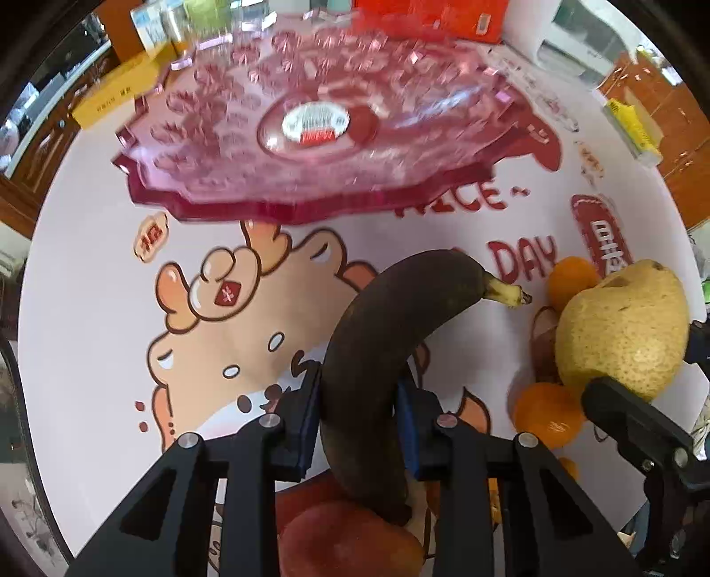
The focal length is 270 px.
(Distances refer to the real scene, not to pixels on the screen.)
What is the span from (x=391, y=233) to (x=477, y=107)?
11.1 cm

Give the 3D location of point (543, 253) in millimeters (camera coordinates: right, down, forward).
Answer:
(144, -36, 168)

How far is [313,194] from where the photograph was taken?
0.093m

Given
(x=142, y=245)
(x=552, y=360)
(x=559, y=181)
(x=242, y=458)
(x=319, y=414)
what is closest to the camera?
(x=242, y=458)

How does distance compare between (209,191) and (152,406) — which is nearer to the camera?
(209,191)

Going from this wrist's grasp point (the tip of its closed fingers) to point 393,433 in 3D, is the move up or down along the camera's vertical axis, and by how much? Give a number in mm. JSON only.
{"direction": "down", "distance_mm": 22}

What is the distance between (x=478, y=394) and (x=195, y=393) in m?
0.169

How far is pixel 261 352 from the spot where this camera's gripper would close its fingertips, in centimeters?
5.3

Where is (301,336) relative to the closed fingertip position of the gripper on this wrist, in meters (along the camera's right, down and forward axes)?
(-0.028, -0.015, 0.017)

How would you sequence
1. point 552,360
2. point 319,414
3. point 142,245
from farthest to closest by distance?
point 142,245 → point 552,360 → point 319,414

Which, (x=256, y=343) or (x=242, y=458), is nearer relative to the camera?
(x=242, y=458)

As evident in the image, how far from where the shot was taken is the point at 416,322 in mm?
103

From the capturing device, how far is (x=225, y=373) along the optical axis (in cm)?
14.1

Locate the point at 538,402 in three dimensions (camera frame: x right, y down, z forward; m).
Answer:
(0.098, 0.054, 0.113)

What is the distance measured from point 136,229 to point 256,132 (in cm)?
12.4

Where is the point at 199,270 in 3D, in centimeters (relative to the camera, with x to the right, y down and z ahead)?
(-9.9, -1.9, 15.5)

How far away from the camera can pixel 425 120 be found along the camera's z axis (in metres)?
0.167

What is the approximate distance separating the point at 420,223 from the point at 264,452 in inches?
6.04

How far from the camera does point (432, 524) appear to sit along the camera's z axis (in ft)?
0.399

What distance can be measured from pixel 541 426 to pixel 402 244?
0.134 meters

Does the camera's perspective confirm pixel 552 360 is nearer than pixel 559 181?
Yes

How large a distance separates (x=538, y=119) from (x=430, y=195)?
0.948 ft

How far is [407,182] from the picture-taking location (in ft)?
0.308

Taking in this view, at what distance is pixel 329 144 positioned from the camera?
0.583 feet

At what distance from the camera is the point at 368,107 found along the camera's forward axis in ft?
0.631

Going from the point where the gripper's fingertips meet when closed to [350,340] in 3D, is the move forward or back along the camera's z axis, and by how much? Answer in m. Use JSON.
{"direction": "back", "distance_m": 0.027}

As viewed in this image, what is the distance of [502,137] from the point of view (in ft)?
0.343
